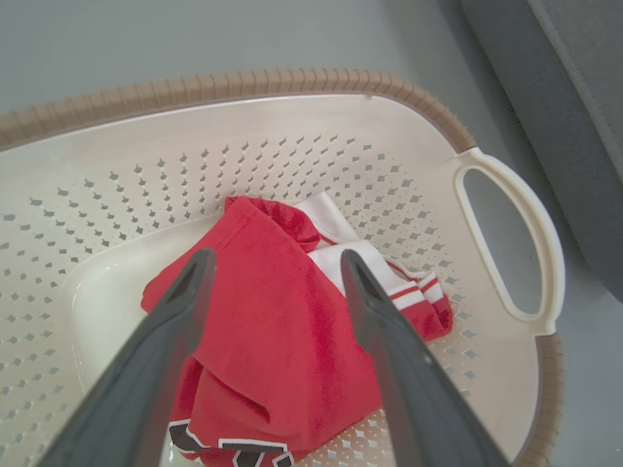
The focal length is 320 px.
1. the depth at the basket at [182, 88]? Tell me briefly.
Maybe 12.9 cm.
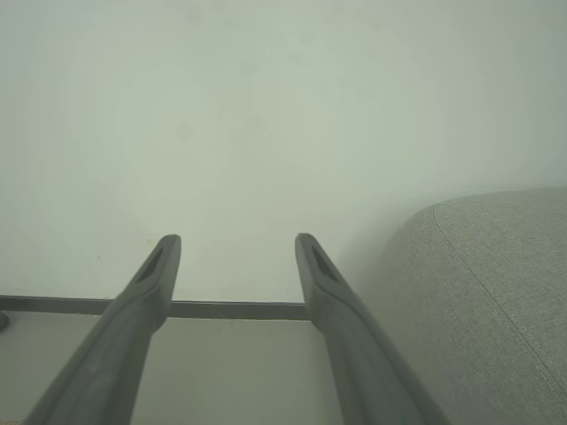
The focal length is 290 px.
2. the depth at the seat at [521, 294]? Tell me briefly.
Maybe 23.2 cm.
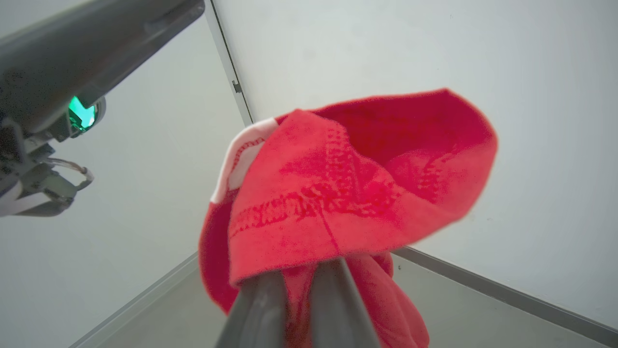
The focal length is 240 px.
3. the depth at the spot at [129, 291]? Tell me briefly.
Maybe 63.9 cm.
